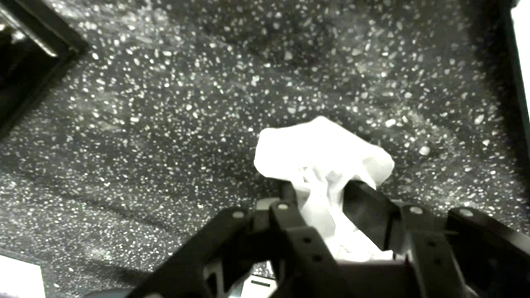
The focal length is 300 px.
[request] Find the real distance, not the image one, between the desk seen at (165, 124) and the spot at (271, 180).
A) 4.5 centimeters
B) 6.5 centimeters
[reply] B
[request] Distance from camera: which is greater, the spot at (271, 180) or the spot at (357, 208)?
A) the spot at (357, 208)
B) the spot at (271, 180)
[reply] B
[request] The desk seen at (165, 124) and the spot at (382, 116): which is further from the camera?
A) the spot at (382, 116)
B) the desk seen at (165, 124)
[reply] B
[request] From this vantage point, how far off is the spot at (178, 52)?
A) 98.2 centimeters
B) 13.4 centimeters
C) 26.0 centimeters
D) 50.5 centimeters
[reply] B
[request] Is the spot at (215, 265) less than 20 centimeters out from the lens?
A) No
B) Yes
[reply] B
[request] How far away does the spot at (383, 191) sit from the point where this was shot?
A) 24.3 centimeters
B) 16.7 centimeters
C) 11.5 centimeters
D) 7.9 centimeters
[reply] B
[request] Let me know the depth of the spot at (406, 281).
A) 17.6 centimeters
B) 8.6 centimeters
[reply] B
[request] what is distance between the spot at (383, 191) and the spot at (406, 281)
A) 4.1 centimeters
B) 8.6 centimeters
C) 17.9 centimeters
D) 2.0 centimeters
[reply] B
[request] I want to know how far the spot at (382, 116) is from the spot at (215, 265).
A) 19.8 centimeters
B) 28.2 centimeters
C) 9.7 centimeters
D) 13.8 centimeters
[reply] C
